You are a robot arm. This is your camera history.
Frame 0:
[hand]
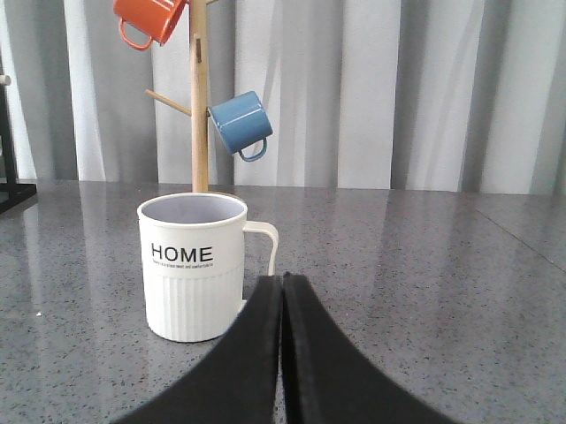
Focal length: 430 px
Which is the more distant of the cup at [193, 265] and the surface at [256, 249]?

The surface at [256, 249]

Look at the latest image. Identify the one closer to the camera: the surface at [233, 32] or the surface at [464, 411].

The surface at [464, 411]

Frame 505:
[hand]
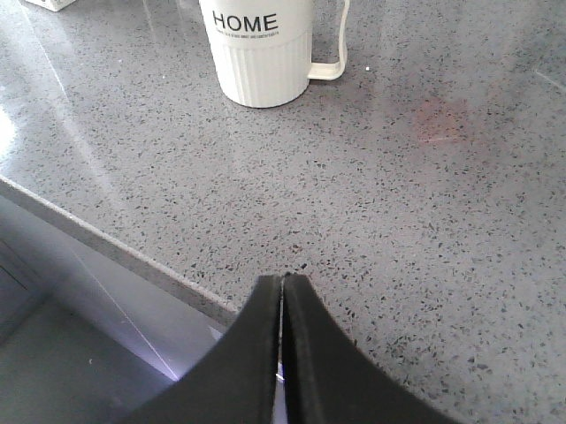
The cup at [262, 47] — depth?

30.7 centimeters

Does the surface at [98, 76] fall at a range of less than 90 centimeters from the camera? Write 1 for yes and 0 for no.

1

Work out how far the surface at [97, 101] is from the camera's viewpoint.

37.2 centimeters

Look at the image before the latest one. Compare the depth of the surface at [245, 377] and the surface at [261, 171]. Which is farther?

The surface at [261, 171]

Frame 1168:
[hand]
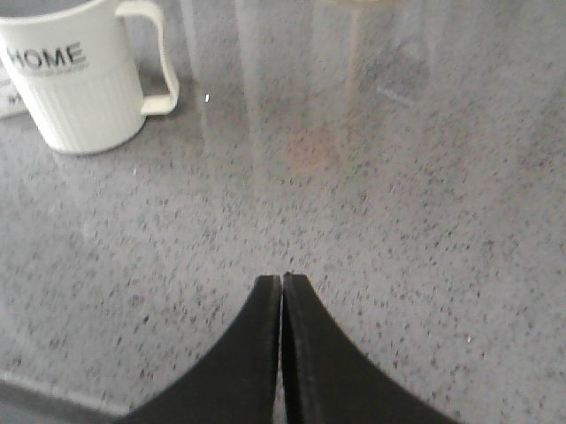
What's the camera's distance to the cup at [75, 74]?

27.7 centimeters

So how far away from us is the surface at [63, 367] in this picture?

21.0 centimeters

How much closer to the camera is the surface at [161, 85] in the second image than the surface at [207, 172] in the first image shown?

26.5 centimeters

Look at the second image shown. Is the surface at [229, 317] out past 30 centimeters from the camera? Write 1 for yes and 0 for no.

0

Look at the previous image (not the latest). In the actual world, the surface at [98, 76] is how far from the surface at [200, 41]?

9.8 centimeters

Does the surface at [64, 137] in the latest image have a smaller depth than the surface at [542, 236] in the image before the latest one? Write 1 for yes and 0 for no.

0

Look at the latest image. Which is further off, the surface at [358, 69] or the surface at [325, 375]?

The surface at [358, 69]

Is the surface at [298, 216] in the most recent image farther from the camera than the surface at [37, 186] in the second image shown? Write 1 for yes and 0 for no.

0

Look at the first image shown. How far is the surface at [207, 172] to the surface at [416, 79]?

39.2 centimeters

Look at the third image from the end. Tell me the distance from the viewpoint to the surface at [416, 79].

74.7 centimeters

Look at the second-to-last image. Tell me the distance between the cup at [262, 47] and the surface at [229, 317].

18.4 centimeters

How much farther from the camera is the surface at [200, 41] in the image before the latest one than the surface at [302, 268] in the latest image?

17.5 centimeters

